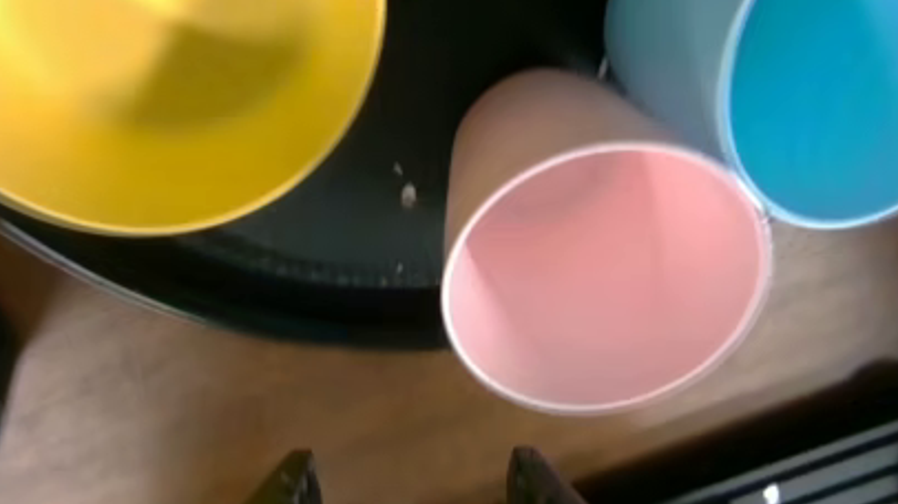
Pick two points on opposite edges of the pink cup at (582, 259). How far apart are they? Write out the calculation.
Actual size ≈ 7.4 cm
Opposite edges: (493, 390), (666, 136)
Size in the image = √((666 − 493)² + (390 − 136)²) = 307 px
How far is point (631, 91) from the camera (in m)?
0.212
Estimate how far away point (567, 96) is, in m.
0.191
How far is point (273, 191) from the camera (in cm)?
18.7
